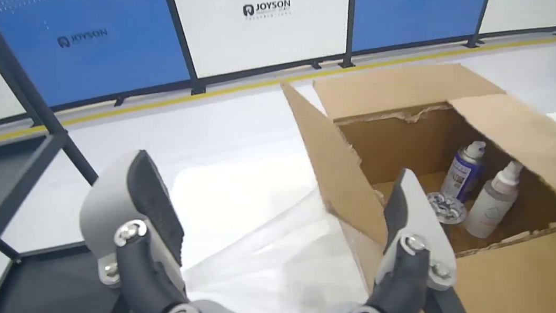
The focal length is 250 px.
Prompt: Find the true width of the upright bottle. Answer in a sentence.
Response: Side to side, the width of the upright bottle is about 1.6 inches.

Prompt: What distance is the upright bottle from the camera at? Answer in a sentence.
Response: The range from the camera to the upright bottle is 12.7 inches.

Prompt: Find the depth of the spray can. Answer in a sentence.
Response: Along the camera's viewing axis, the spray can is 14.9 inches out.

